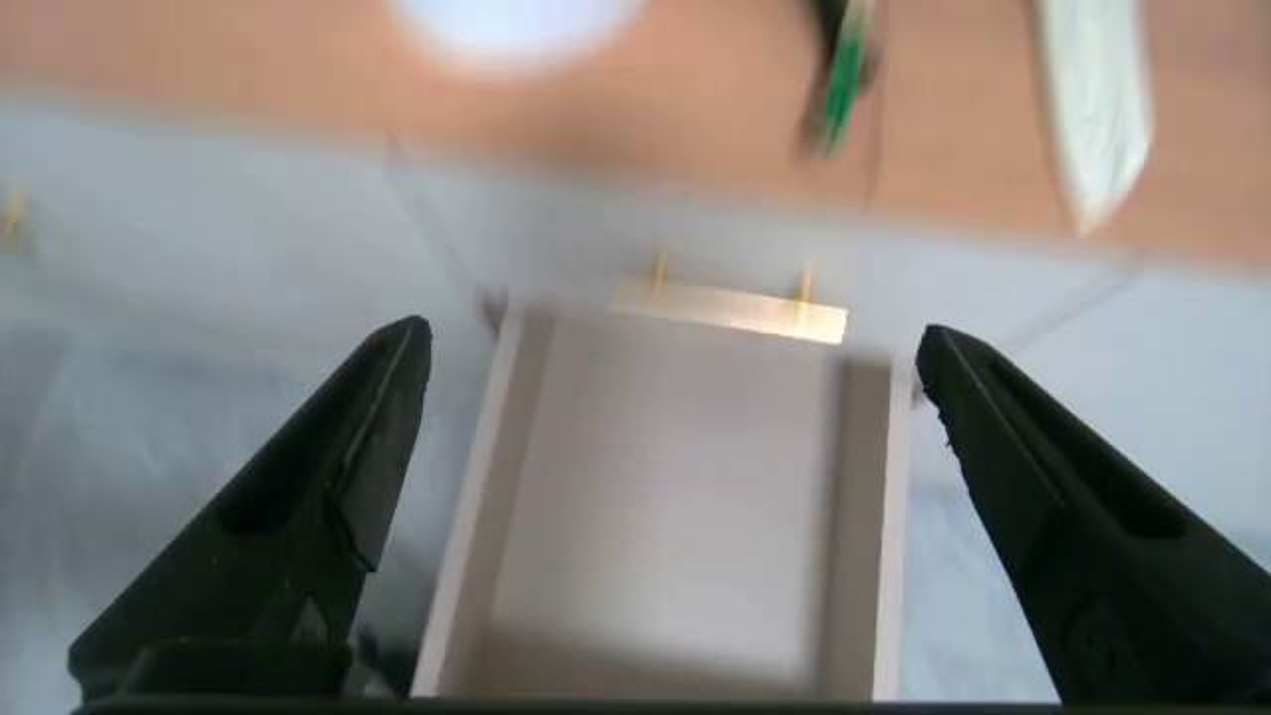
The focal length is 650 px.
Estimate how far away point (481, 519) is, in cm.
58.7
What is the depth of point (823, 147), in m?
0.313
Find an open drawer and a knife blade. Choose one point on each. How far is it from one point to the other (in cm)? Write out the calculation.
Open drawer: at (676, 495), depth ≈ 63.6 cm
Knife blade: at (1093, 100), depth ≈ 32.4 cm
Difference in the image plane ≈ 32.6 cm
Depth difference = 63.6 - 32.4 = 31.2 cm
Straight-line distance = √(difference in the image plane² + depth difference²) = √(32.6² + 31.2²) = 45.1 cm
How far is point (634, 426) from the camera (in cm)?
65.5
